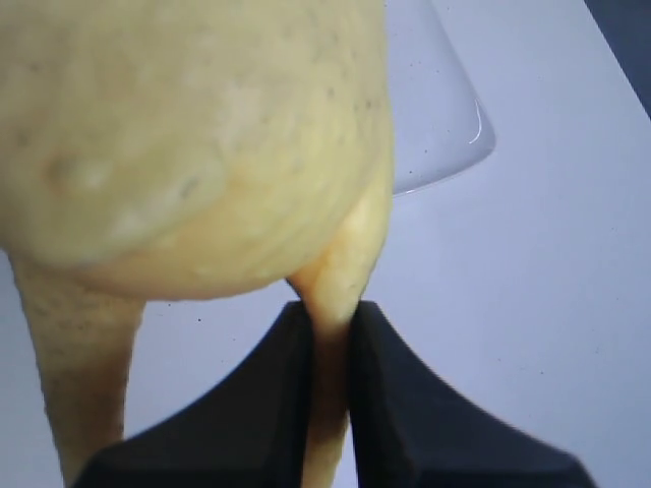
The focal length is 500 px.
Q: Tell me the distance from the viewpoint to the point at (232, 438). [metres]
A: 0.06 metres
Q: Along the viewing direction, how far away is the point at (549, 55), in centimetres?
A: 56 centimetres
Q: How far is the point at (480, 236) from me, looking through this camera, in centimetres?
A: 47 centimetres
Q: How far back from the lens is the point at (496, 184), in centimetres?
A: 49 centimetres
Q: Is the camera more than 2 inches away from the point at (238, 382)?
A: yes
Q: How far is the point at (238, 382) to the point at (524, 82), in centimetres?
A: 54 centimetres
